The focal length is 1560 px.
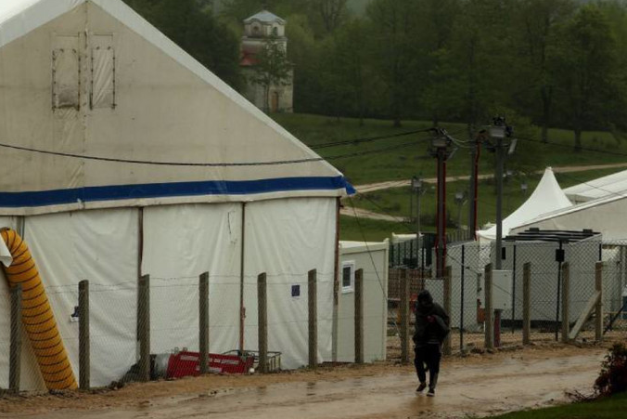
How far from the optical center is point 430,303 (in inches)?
869

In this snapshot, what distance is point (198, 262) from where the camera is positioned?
2752cm

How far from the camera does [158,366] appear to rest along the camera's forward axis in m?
25.0

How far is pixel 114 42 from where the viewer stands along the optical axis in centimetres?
2590

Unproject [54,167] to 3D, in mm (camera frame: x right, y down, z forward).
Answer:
(-4134, -665, 24819)

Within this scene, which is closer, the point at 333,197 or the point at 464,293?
the point at 333,197

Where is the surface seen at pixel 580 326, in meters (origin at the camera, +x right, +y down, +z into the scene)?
(5.31, 2.33, 31.06)

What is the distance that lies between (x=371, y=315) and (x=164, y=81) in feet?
26.8

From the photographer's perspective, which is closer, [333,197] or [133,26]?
[133,26]

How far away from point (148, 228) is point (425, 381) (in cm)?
625

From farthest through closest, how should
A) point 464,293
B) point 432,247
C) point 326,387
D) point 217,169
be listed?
point 432,247 > point 464,293 > point 217,169 > point 326,387

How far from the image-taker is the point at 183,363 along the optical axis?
25.1 m

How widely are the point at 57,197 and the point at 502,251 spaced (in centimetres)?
1986

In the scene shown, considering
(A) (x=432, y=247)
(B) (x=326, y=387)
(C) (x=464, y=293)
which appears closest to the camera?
(B) (x=326, y=387)

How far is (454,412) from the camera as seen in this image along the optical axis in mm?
20989

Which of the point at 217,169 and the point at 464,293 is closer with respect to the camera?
the point at 217,169

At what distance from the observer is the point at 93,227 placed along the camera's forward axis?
25471 mm

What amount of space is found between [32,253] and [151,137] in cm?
351

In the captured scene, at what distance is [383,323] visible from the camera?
32.4 metres

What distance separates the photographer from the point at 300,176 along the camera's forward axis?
29932 mm

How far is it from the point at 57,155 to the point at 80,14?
2.35 metres

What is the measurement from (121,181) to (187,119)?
6.65ft

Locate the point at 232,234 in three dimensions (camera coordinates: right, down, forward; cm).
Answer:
(-148, 46, 2833)
